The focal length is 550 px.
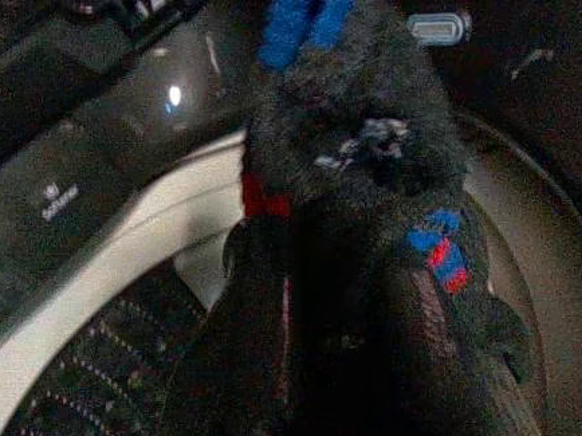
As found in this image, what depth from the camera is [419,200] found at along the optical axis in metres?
0.09

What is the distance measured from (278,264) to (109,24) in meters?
0.33

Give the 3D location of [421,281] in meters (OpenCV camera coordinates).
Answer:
(0.018, 0.009, 0.077)

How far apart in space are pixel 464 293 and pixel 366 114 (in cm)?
3.4

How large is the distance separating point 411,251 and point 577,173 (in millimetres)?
239

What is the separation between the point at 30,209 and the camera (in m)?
0.36

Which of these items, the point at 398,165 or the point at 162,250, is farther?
the point at 162,250

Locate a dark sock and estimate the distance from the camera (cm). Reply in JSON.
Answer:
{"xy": [361, 235], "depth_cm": 8.5}

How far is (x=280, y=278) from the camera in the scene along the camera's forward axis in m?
0.08

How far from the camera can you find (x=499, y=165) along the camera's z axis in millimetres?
328

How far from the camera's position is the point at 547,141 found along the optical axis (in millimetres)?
294

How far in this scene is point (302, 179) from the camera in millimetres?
92

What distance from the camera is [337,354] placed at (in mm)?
80

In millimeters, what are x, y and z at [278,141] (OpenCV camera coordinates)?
(-2, -13, 93)

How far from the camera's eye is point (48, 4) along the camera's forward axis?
33.3cm

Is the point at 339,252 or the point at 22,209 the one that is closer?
the point at 339,252

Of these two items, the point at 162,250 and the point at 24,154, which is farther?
the point at 162,250
